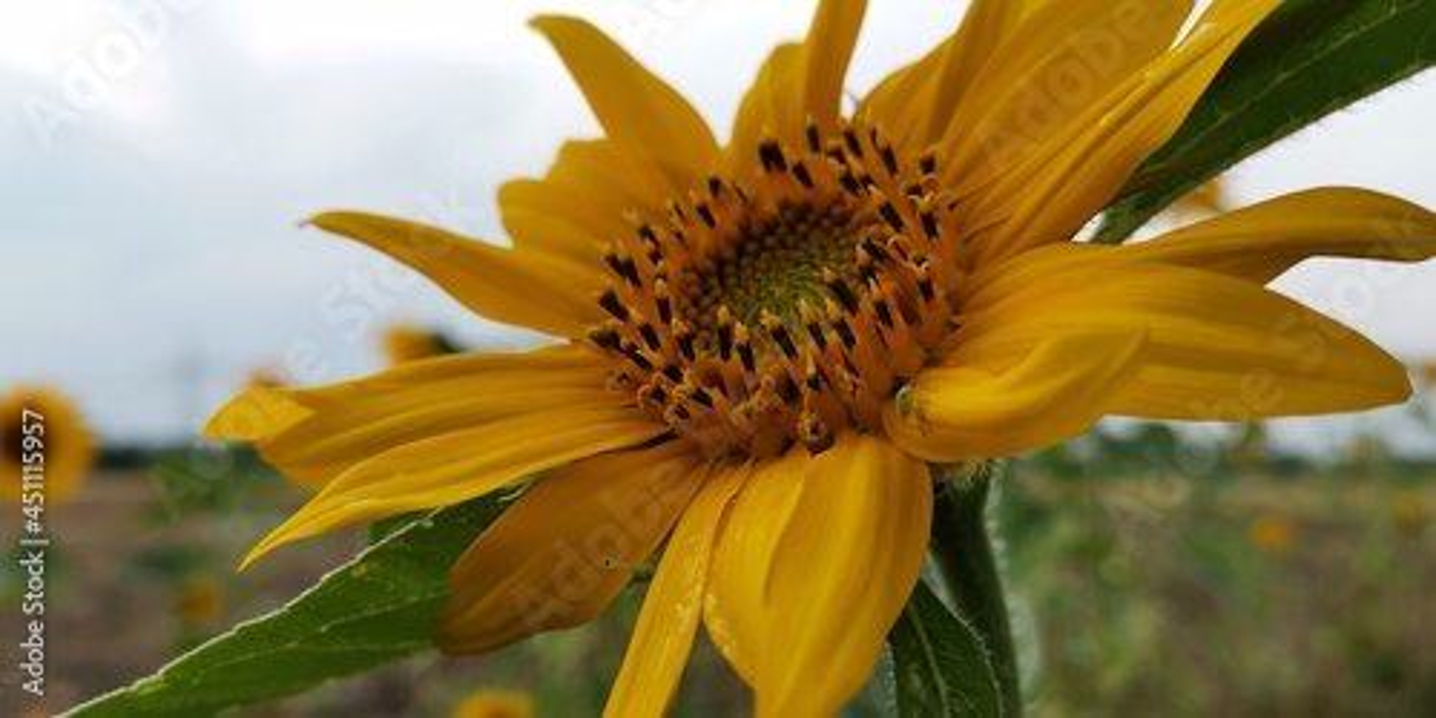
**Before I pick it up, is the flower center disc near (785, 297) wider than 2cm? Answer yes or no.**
Yes

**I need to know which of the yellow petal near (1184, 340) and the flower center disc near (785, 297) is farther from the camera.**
The flower center disc

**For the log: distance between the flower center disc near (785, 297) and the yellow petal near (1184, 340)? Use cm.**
7.1cm

